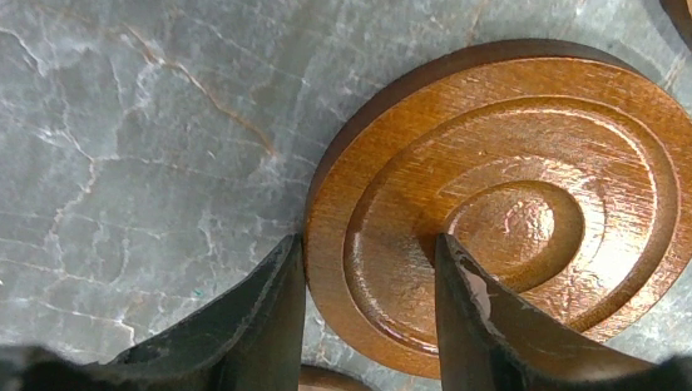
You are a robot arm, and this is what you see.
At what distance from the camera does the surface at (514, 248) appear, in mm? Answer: 149 mm
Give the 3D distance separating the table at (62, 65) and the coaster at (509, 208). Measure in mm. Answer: 112 mm
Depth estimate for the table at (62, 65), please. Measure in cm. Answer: 12.1 cm
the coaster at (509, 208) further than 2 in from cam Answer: yes
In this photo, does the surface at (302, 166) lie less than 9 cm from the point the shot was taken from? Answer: no
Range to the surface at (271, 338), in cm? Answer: 8.9 cm
